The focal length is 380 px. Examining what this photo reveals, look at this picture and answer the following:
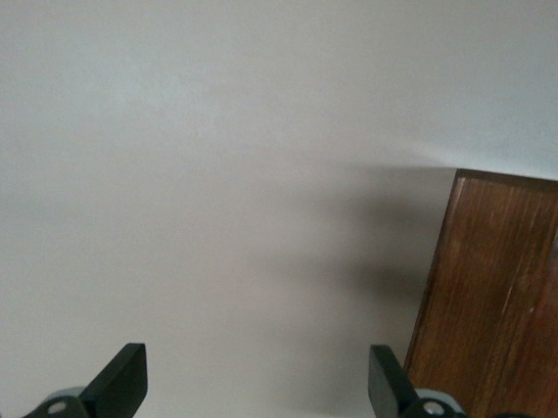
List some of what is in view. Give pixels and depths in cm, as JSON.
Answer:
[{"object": "wooden box", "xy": [513, 306], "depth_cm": 35.4}]

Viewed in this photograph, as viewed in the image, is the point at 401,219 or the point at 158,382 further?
the point at 158,382

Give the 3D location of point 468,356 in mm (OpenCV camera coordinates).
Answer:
(211, 165, 413)

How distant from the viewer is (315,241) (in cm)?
53.9

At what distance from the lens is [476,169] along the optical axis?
47.5 cm

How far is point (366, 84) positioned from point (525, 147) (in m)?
0.235

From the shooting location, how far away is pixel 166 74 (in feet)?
1.658

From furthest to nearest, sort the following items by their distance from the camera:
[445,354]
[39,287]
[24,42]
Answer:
[39,287], [24,42], [445,354]

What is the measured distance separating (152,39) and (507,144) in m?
0.494

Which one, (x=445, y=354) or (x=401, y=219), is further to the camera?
(x=401, y=219)

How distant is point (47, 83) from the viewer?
0.508 metres

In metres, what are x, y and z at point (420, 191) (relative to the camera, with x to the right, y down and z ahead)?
(0.196, -0.024, 0.526)

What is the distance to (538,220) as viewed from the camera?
342 millimetres

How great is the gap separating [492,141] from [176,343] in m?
0.537

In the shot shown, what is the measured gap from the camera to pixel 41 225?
0.539 meters

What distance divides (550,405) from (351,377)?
27.9cm

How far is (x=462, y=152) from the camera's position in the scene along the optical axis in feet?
1.695

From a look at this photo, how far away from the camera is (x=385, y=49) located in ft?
1.632
